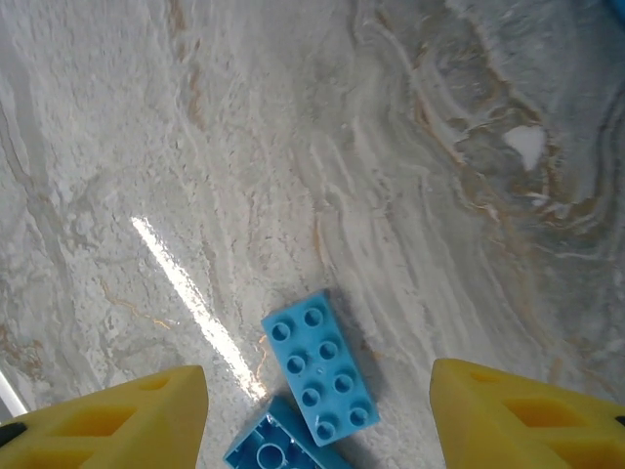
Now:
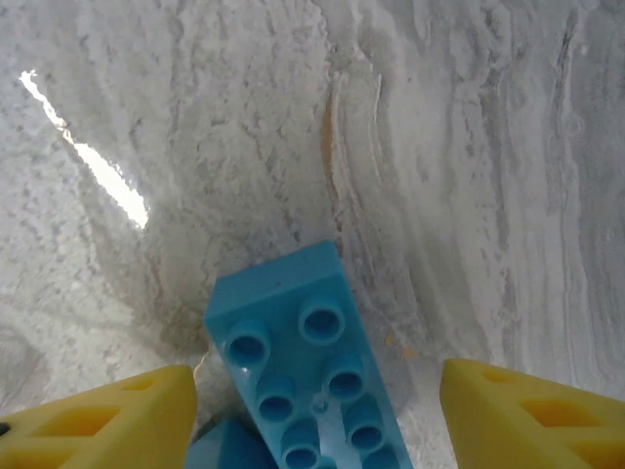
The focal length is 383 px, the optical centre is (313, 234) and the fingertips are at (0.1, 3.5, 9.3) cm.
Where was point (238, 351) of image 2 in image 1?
[276, 335]
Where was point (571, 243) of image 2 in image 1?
[456, 283]
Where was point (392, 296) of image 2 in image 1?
[360, 319]
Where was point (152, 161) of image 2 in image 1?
[240, 257]
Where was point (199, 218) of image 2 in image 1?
[260, 282]
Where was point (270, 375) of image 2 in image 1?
[292, 350]
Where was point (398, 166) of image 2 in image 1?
[352, 249]
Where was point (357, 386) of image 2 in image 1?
[335, 354]
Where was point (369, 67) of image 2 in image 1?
[331, 208]
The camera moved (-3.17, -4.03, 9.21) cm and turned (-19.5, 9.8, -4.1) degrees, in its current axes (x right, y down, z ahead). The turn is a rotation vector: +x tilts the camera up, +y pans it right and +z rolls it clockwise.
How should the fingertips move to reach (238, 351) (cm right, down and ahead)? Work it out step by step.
In image 1: (276, 335)
Lens distortion: small
With the camera's turn undone = (276, 335) rotated by (19.5, -9.8, 4.1) degrees = (207, 198)
Shift in y = 198 - 351 = -153 px
Pixels from centre = 198 - 234 = -36 px
Depth = (focal length * move down - pixels from centre * move ahead) / shift = (383 * (-4.03) - (-36) * 9.21) / (-153) = (-1543.49 - (-331.56)) / (-153) = -1211.93 / (-153) = 7.9 cm
Right of the camera = (x - centre x) * depth / focal length = (238 - 313) * 7.9 / 383 = -1.5 cm
Down from the camera = (y - centre y) * depth / focal length = (351 - 234) * 7.9 / 383 = 2.4 cm
From the fingertips = (right, down, depth) - fingertips = (-1.5, 2.4, 7.9) - (0.1, 3.5, 9.3) = (-1.6, -1.1, -1.4) cm
If I closed now, would that point be between the fingertips? maybe
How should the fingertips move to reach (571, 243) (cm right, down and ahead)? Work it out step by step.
In image 1: (456, 283)
Lens distortion: small
With the camera's turn undone = (456, 283) rotated by (19.5, -9.8, 4.1) degrees = (387, 159)
Shift in x = 387 - 571 = -184 px
Pixels from centre = 387 - 313 = 74 px
Depth = (focal length * move right - pixels from centre * move ahead) / shift = (383 * (-3.17) - 74 * 9.21) / (-184) = (-1214.11 - 681.54) / (-184) = -1895.65 / (-184) = 10.3 cm
Right of the camera = (x - centre x) * depth / focal length = (571 - 313) * 10.3 / 383 = 6.9 cm
Down from the camera = (y - centre y) * depth / focal length = (243 - 234) * 10.3 / 383 = 0.2 cm
From the fingertips = (right, down, depth) - fingertips = (6.9, 0.2, 10.3) - (0.1, 3.5, 9.3) = (6.8, -3.3, 1.0) cm
If I closed now, would that point be between the fingertips? no
